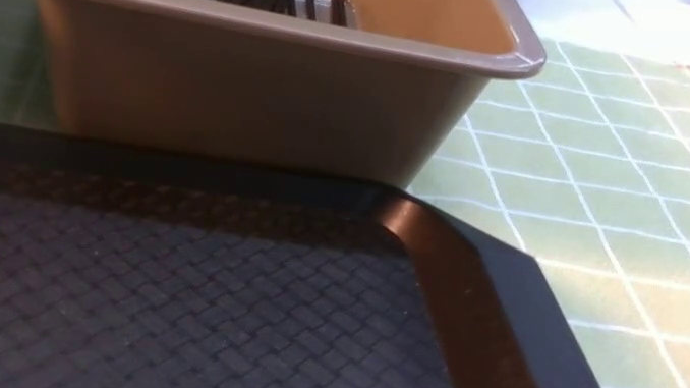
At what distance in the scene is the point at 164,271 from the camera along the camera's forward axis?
0.351 metres

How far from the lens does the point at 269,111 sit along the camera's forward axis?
15.76 inches

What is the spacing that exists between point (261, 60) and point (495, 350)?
148 mm

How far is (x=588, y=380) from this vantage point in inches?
12.28

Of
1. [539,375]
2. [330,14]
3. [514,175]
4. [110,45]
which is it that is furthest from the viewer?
[330,14]

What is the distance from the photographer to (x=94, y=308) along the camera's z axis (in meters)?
0.325

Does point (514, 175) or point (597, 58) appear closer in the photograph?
point (514, 175)

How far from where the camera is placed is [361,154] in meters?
0.423

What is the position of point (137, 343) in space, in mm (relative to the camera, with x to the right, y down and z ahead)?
(-72, 52, 315)

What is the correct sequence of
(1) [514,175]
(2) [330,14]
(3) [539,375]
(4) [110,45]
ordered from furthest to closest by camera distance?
(2) [330,14] → (1) [514,175] → (4) [110,45] → (3) [539,375]

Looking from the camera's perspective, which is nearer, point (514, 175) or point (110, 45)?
point (110, 45)

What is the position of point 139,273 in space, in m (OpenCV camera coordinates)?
(-0.078, 0.030, 0.346)

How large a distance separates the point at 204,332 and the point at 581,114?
32.8cm

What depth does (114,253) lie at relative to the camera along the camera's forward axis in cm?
35.3

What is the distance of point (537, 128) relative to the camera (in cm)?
54.6

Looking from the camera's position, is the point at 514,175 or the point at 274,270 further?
the point at 514,175

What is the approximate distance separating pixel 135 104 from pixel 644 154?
0.986ft

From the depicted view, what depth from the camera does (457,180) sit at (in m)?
0.474

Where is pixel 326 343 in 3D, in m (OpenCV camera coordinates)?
(-0.007, 0.055, 0.339)

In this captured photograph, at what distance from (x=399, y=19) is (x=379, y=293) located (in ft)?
0.758

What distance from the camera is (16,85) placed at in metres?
0.449

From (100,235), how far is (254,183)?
7.6 centimetres

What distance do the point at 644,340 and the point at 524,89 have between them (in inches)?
9.04
